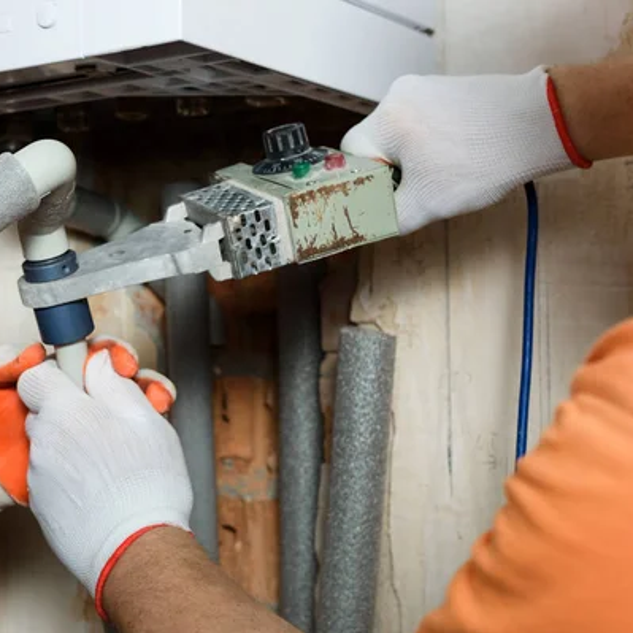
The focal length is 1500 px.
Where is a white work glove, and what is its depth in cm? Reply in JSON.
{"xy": [100, 465], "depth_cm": 92.6}
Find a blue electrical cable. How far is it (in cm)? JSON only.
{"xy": [527, 319], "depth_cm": 97.1}
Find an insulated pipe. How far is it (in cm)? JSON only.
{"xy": [192, 386], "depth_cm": 110.7}
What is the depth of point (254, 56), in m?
0.855
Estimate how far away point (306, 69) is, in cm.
89.2
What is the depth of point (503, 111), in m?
0.928
